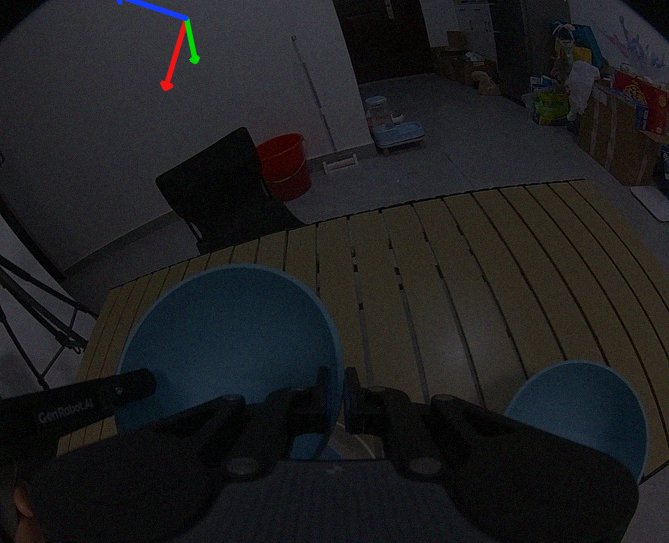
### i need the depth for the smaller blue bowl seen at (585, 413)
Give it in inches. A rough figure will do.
9 inches

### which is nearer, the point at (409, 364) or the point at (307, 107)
The point at (409, 364)

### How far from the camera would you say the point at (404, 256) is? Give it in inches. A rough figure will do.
18 inches

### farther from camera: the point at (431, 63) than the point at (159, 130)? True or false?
True

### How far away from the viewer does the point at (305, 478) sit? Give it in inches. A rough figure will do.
2 inches

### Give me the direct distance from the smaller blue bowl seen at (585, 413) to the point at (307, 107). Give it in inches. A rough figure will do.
68 inches

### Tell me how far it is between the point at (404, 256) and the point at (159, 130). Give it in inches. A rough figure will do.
70 inches

